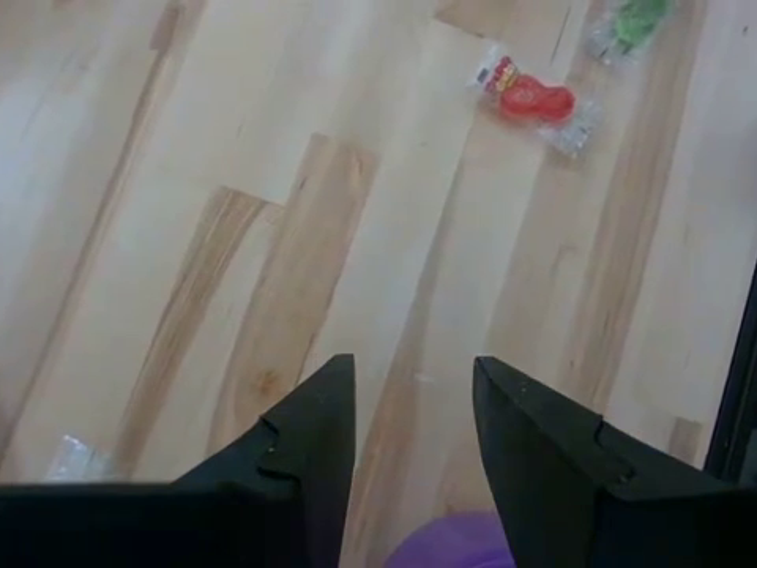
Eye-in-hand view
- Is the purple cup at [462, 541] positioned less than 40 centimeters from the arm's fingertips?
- yes
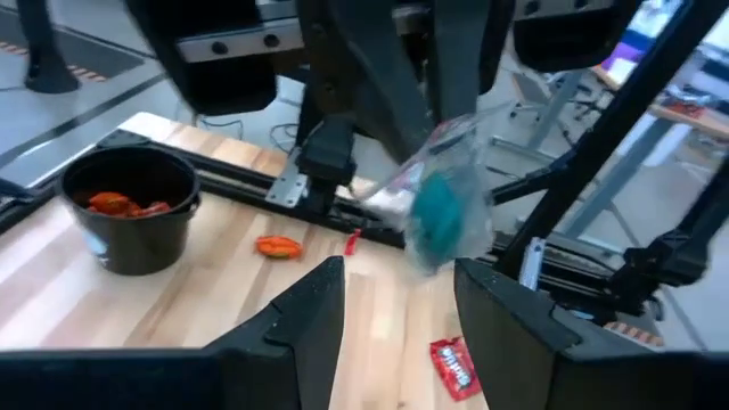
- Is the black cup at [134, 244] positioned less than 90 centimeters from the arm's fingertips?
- yes
